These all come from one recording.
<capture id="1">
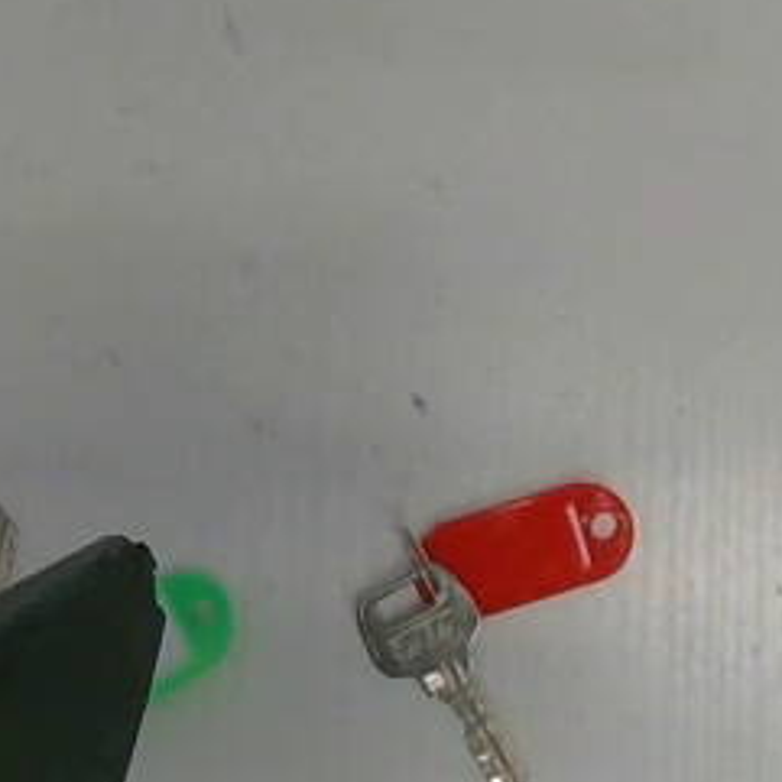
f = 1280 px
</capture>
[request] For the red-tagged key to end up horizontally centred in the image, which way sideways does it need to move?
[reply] Left.
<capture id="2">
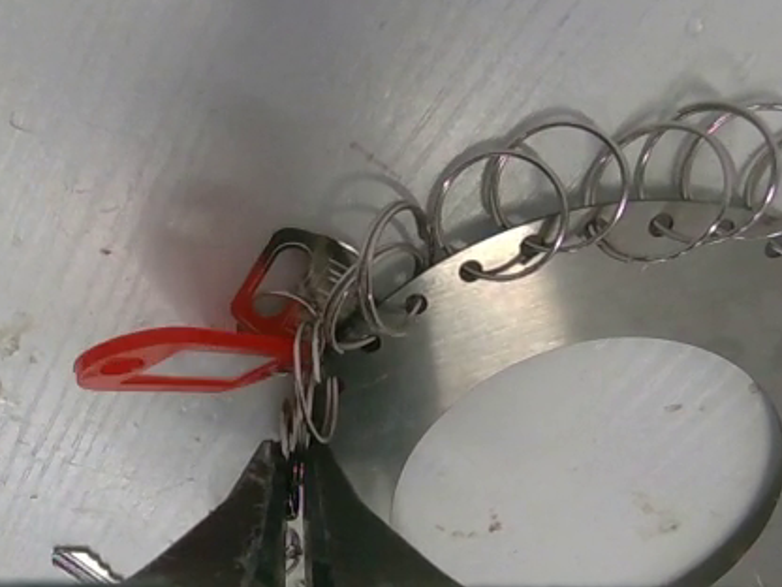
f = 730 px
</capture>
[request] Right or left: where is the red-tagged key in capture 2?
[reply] Left.
